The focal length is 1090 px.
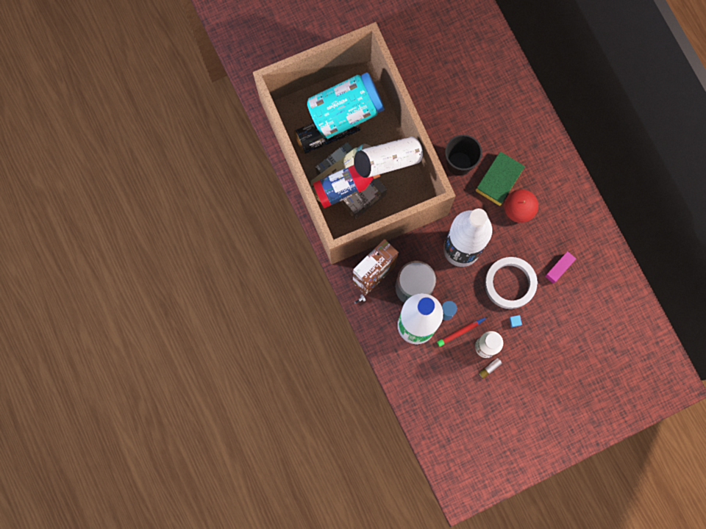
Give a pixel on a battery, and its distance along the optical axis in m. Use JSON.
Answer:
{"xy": [490, 368], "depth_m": 2.160}

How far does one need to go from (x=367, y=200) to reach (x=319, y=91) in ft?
0.885

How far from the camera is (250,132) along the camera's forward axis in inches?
122.53

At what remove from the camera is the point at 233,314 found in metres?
3.023

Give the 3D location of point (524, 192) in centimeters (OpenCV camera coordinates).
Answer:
(34.5, -14.4, 217.8)

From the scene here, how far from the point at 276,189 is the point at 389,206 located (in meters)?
0.908

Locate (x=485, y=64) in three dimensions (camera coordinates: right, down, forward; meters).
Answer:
(0.279, -0.422, 2.283)

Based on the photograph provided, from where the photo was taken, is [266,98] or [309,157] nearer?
[266,98]

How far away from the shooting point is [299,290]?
3034 millimetres

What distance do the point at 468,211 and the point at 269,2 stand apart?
0.665 m

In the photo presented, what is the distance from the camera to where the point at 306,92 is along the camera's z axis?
2.269m

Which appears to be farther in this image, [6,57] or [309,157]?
[6,57]

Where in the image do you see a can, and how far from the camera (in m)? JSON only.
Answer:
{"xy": [387, 156], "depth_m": 2.040}

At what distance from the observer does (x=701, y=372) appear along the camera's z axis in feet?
8.766

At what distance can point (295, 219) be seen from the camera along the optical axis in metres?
3.069

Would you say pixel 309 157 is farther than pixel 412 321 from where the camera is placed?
Yes

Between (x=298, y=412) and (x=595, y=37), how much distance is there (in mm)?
1289

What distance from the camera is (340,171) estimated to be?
209.1 centimetres

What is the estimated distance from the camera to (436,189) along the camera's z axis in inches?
84.71
